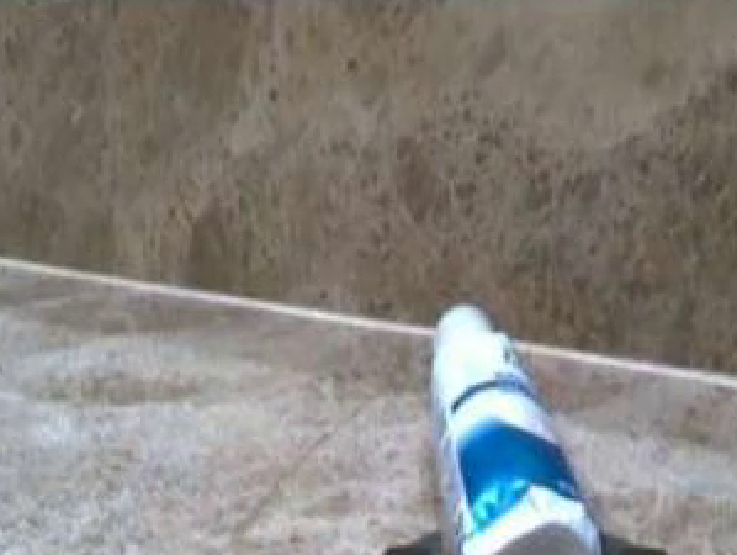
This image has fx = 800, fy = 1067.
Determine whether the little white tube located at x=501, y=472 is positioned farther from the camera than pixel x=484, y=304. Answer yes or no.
No

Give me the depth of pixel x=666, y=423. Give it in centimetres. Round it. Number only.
30

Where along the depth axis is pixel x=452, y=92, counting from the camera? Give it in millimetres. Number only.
355

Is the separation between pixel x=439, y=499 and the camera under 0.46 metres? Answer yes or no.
Yes

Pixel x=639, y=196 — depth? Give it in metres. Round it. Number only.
0.32

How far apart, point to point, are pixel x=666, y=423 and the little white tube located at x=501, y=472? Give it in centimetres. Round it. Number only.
11

